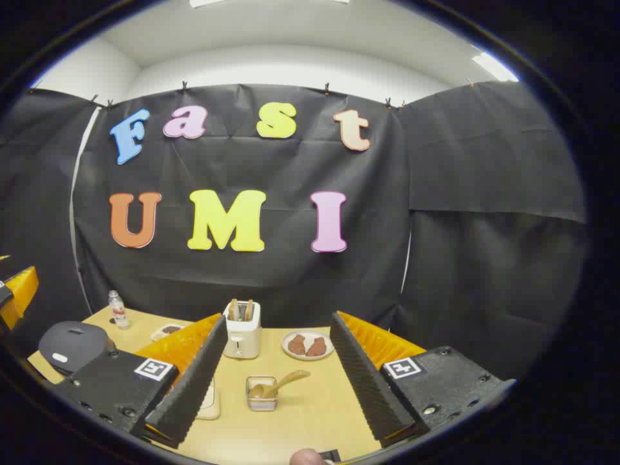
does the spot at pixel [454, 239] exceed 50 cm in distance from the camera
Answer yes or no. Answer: yes
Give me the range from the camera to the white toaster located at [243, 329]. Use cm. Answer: about 55.1 cm
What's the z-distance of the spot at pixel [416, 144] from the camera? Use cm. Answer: about 99.5 cm
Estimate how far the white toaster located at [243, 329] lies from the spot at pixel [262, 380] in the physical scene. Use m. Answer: about 0.202 m
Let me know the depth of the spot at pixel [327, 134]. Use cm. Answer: about 100.9 cm
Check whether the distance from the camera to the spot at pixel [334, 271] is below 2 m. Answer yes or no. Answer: yes
